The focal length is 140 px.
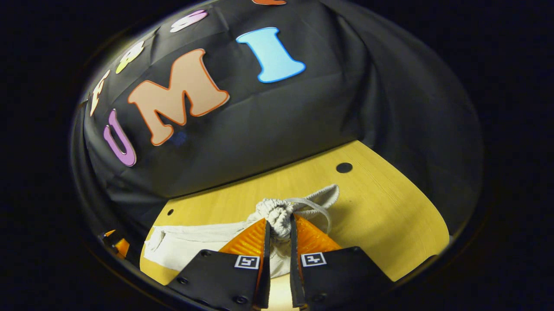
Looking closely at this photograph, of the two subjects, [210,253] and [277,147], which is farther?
[277,147]

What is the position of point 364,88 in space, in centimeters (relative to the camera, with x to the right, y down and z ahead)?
(36.6, -33.8, 43.1)

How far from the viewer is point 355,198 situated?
1.017 feet

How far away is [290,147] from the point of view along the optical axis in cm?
54.3

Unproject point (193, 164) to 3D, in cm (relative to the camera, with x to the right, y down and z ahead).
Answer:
(-37.2, 2.7, 53.1)

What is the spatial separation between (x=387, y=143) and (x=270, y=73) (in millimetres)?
620

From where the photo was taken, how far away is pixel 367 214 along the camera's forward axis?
251 millimetres

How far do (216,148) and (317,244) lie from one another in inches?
20.91

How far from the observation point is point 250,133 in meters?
0.497

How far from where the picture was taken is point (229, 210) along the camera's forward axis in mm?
449

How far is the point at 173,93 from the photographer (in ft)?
1.151

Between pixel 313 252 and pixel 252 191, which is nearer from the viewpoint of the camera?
pixel 313 252

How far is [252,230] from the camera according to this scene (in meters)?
0.104

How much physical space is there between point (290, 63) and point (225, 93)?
0.259 meters

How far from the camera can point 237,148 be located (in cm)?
52.5

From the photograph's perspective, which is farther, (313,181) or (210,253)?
(313,181)

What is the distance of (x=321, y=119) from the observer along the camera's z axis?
48.9 cm

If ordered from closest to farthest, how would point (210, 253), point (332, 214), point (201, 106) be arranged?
point (210, 253) < point (332, 214) < point (201, 106)

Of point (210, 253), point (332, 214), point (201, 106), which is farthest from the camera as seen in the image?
point (201, 106)

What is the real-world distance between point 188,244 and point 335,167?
0.571m

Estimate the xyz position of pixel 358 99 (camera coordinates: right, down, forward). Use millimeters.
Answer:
(335, -279, 458)

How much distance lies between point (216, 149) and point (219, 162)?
0.222ft

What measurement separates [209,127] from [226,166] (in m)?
0.205
